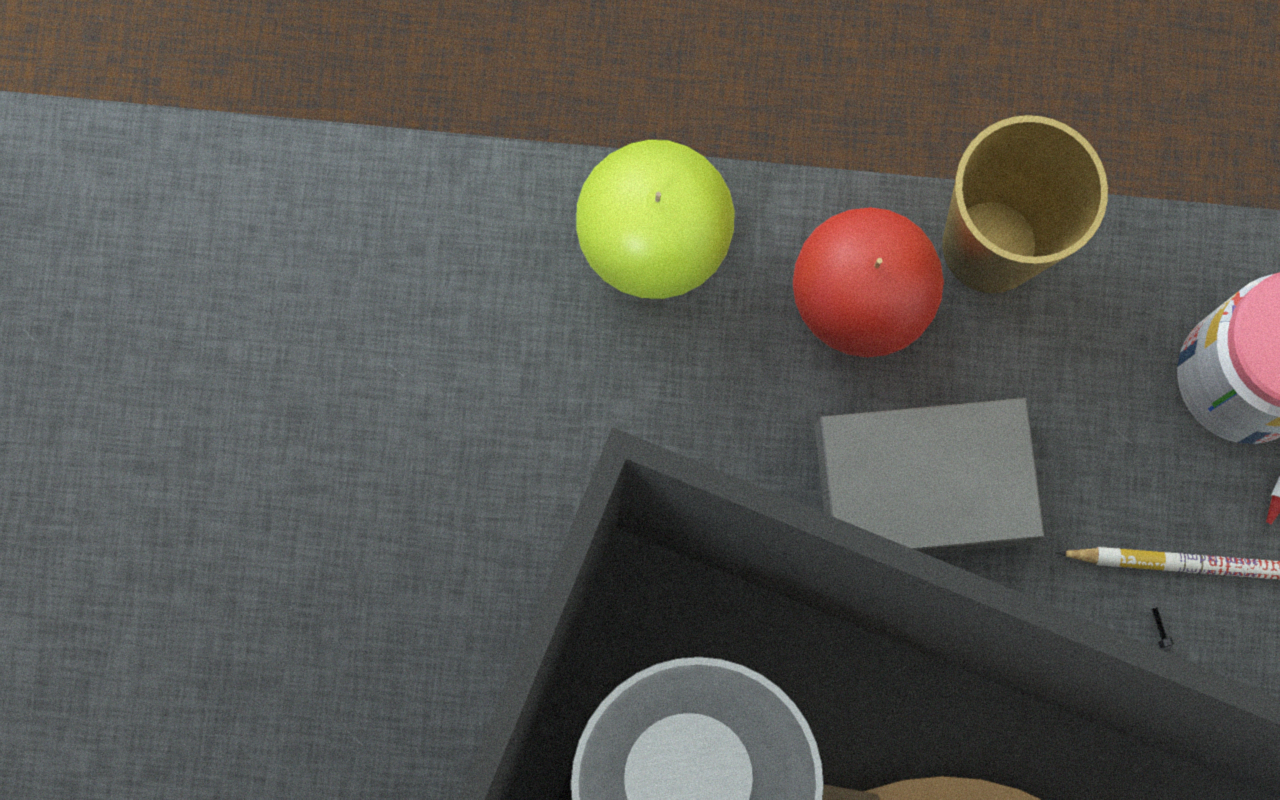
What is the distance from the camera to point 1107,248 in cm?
113.4

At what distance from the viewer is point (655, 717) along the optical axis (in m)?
1.00

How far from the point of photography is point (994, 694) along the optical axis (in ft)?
3.57

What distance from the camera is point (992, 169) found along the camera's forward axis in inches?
42.83

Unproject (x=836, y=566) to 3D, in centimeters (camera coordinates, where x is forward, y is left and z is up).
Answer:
(93.6, -8.1, -6.9)

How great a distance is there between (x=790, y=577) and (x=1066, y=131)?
0.787 ft

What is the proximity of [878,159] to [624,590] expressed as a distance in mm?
1078

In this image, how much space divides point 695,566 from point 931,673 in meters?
0.12

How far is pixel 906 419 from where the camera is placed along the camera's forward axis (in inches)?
42.77

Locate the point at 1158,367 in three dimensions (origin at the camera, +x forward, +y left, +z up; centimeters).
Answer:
(112.3, -25.7, 1.6)

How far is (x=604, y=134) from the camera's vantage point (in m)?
2.10

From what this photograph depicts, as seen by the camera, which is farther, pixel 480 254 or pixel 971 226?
pixel 480 254

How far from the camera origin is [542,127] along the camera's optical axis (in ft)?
6.88

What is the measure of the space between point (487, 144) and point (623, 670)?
0.27 metres

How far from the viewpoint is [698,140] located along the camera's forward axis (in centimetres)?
209.7

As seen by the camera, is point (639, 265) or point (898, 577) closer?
point (898, 577)

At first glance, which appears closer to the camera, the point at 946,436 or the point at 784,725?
the point at 784,725
